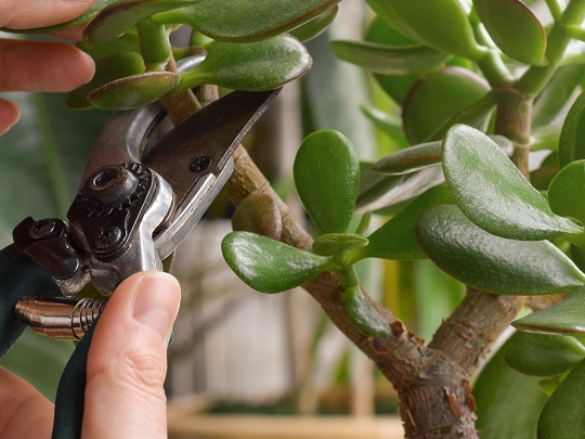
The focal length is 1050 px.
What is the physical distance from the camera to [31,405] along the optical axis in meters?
0.48

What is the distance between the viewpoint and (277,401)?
124 centimetres

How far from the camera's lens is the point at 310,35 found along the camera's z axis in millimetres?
459

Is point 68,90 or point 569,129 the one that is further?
point 68,90

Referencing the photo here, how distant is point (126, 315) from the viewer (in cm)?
37

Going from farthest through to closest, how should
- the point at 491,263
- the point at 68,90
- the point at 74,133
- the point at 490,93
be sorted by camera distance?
1. the point at 74,133
2. the point at 68,90
3. the point at 490,93
4. the point at 491,263

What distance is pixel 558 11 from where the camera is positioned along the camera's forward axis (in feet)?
1.35

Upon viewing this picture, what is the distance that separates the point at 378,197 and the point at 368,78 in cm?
53

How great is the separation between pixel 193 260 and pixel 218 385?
353mm

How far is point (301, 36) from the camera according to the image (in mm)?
461

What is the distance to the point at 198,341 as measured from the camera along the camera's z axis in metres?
1.37

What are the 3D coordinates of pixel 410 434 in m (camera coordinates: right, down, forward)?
(0.05, 0.09, 0.43)

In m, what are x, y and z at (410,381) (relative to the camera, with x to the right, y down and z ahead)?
(0.05, 0.06, 0.43)

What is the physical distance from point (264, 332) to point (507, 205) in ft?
4.86

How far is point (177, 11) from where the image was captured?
392mm

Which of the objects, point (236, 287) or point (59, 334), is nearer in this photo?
point (59, 334)

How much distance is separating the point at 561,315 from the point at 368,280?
60 centimetres

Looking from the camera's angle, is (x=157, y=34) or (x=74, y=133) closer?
(x=157, y=34)

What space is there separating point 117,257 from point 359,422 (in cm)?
56

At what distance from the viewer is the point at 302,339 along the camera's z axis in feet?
4.01

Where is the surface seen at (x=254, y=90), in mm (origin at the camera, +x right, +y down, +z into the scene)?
(-15, -51, 412)

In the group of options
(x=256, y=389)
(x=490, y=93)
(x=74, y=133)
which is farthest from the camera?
(x=256, y=389)

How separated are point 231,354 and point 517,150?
1.33 metres
